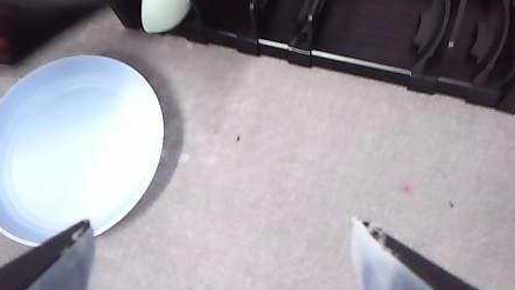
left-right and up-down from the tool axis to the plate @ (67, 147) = left by 0.168 m; down by 0.140 m
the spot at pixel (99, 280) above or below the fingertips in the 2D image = below
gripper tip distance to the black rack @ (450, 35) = 0.382 m
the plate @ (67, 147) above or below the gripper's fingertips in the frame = above
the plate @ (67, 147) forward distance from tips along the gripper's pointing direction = 0.385 m
